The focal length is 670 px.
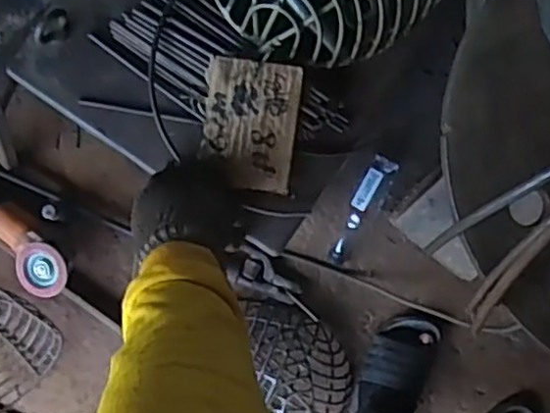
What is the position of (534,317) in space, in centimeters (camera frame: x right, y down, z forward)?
(12.1, 5.2, 31.5)

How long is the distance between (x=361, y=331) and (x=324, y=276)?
114 millimetres

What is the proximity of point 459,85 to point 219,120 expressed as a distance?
0.332 metres

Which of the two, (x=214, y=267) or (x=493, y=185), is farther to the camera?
(x=214, y=267)

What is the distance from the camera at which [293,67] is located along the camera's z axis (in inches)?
23.85

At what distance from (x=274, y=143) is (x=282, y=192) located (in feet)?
0.152

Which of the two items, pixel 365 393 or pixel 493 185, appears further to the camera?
pixel 365 393

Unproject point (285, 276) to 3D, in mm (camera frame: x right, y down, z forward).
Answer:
(19, 119, 1158)

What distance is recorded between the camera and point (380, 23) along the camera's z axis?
60.0 centimetres

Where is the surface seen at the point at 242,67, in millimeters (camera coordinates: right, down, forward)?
(-29, -126, 606)

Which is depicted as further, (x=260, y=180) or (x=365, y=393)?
(x=365, y=393)

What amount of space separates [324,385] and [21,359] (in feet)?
1.731

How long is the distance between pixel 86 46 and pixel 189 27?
0.345 ft

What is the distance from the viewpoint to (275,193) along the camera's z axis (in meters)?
0.626

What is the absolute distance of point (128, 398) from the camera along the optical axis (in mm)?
339

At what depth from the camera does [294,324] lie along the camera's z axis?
1.105 meters

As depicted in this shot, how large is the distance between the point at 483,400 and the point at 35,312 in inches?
30.23

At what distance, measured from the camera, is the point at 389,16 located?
23.49 inches

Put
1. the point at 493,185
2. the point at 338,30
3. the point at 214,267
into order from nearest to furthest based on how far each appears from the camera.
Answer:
1. the point at 493,185
2. the point at 214,267
3. the point at 338,30

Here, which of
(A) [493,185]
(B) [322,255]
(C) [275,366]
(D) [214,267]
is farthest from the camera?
(B) [322,255]

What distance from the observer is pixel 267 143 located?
0.617 m

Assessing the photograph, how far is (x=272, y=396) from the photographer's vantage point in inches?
40.84

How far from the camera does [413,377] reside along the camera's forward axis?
1.077 m
